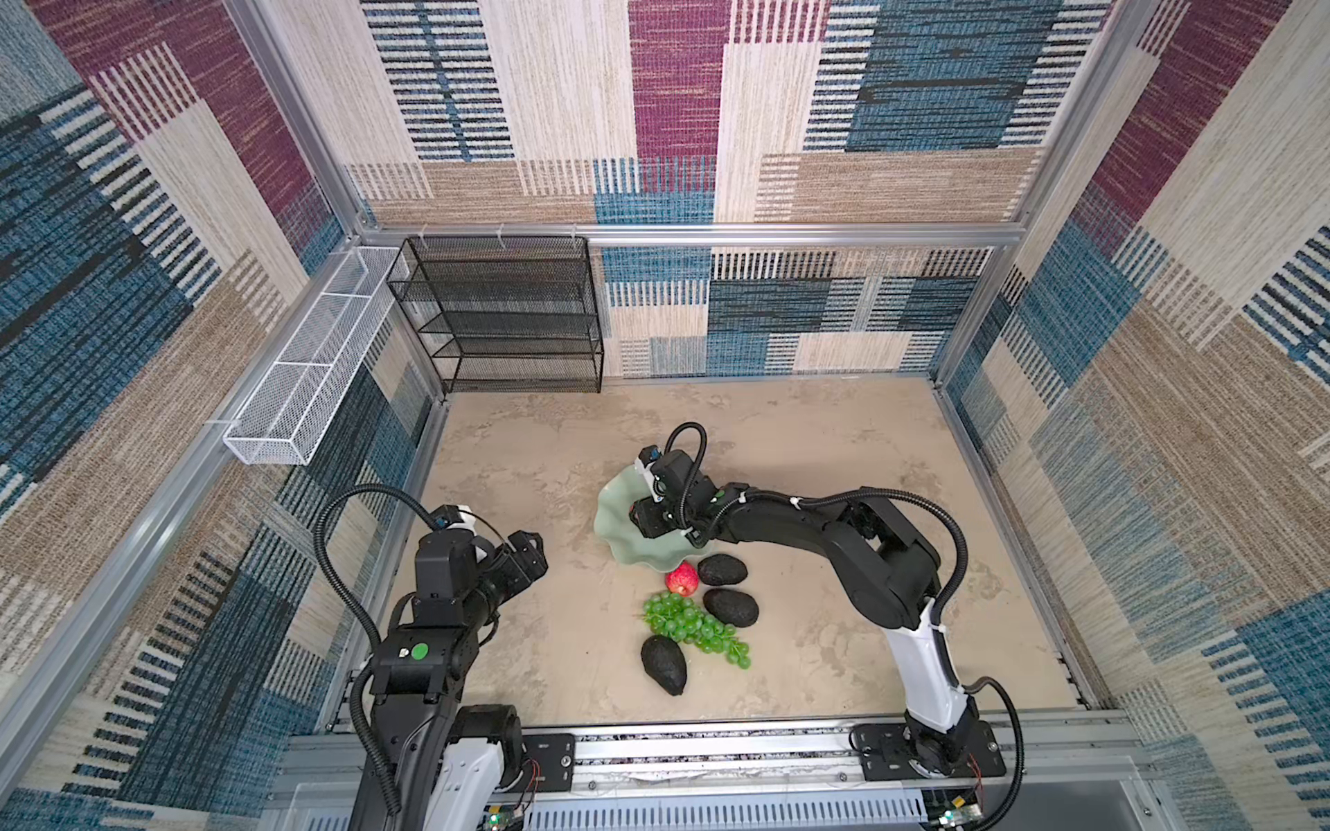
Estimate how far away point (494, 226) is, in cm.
95.0
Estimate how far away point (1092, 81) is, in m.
0.783
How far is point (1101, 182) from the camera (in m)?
0.798
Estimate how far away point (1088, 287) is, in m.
0.830
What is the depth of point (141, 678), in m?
0.562
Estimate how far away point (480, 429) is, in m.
1.151
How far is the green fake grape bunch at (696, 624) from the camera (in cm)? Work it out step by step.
Actual span ≈ 18.0 cm
Edges: (644, 601), (748, 648)
Span in the image = √((748 − 644)² + (648 − 601)²) = 114 px
Focal length ≈ 530 px
Distance from the camera = focal length × actual span ÷ span in the image = 530 × 18.0 ÷ 114 = 83.7 cm
